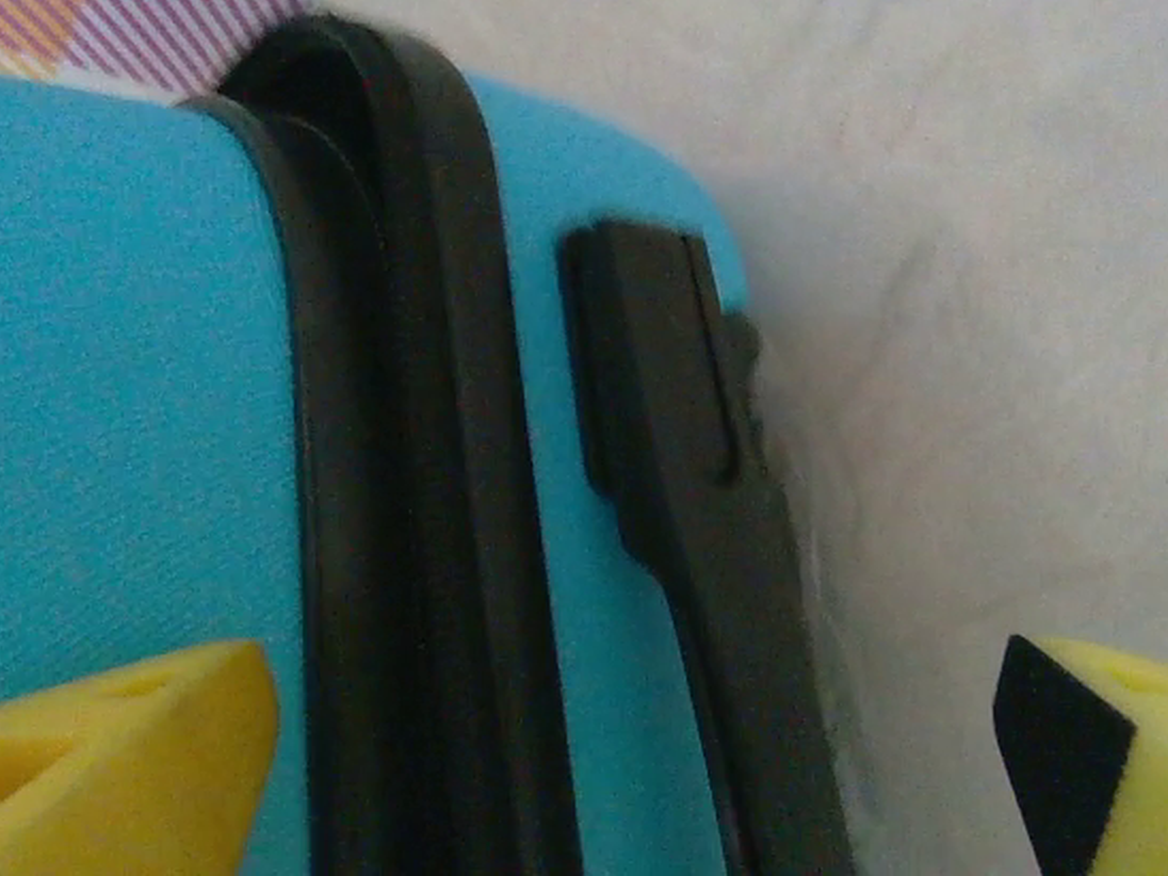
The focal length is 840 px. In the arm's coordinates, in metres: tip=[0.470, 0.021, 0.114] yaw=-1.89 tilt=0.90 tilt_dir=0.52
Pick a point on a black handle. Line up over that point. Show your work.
Black handle: pixel (689, 536)
Going straight down, the gripper lands at: (820, 626)
Offset right in the image ~ -0.011 m
Offset up in the image ~ 0.014 m
Image right, in the arm's axes = (cos(yaw), sin(yaw)) = (cos(-1.89), sin(-1.89)) = (-0.314, -0.949)
Image up, in the arm's axes = (-sin(yaw), cos(yaw)) = (0.949, -0.314)
Move = offset right * image right + offset up * image up = -0.011 * (-0.314, -0.949) + 0.014 * (0.949, -0.314) = (0.017, 0.006) m
Target = tip + move = (0.470, 0.021) + (0.017, 0.006) = (0.487, 0.027) m
Distance to move = sqrt(0.017**2 + 0.006**2) = 0.018 m
Lined up before moving (within 0.02 m)? 0.018 < 0.02, so yes
